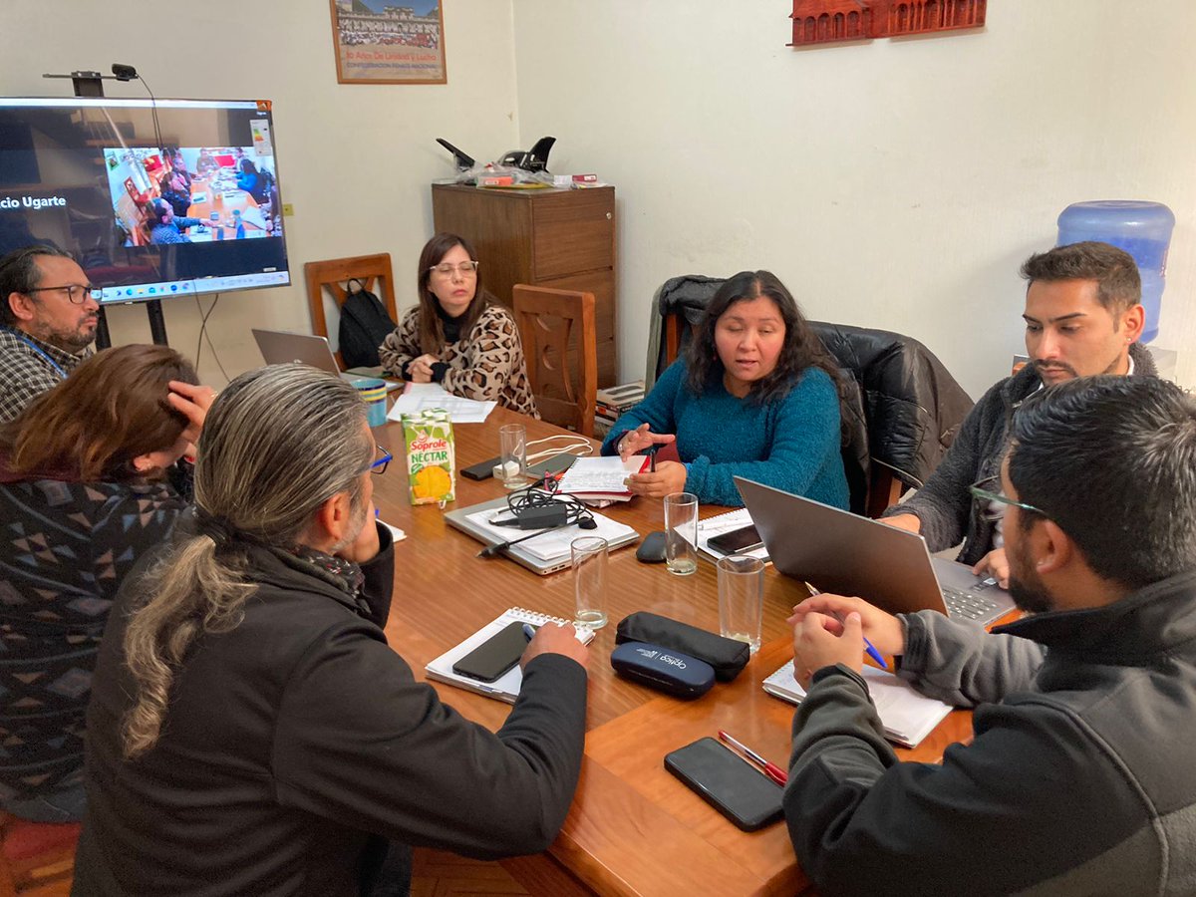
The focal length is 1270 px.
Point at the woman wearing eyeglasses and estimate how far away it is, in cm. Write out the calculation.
Location: (459, 331)
Edges: (421, 252), (514, 411)
Size in pixels = √((514 - 421)² + (411 - 252)²) = 184 px
Physical size ≈ 46.1 cm
Depth = focal length × physical size / size in pixels = 1270 × 46.1 / 184 = 318.2 cm
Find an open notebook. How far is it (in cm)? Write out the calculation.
Location: (886, 699)
Edges: (764, 680), (941, 718)
Size in pixels = √((941 - 764)² + (718 - 680)²) = 181 px
Physical size ≈ 21.7 cm
Depth = focal length × physical size / size in pixels = 1270 × 21.7 / 181 = 152.3 cm
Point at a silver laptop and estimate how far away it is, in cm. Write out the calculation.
Location: (867, 557)
Edges: (736, 483), (1006, 612)
Size in pixels = √((1006 - 736)² + (612 - 483)²) = 299 px
Physical size ≈ 40.0 cm
Depth = focal length × physical size / size in pixels = 1270 × 40.0 / 299 = 169.9 cm
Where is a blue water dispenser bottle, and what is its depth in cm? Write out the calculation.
Location: (1128, 237)
Edges: (1093, 202), (1162, 286)
Size in pixels = √((1162 - 1093)² + (286 - 202)²) = 109 px
Physical size ≈ 23.1 cm
Depth = focal length × physical size / size in pixels = 1270 × 23.1 / 109 = 269.1 cm
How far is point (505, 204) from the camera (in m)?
3.974
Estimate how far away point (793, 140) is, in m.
3.521
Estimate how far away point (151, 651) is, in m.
1.341
